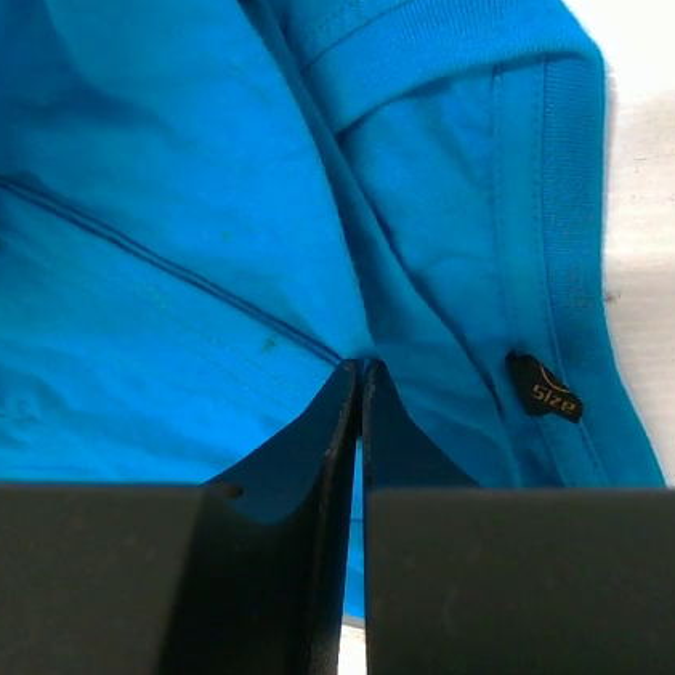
Which vertical edge of the picture, left or right, is nearest to the small black size tag @ [544, 395]? Answer: right
If the image were cropped to keep only x < width / 2, would the small black size tag @ [544, 395] be cut out? Answer: yes
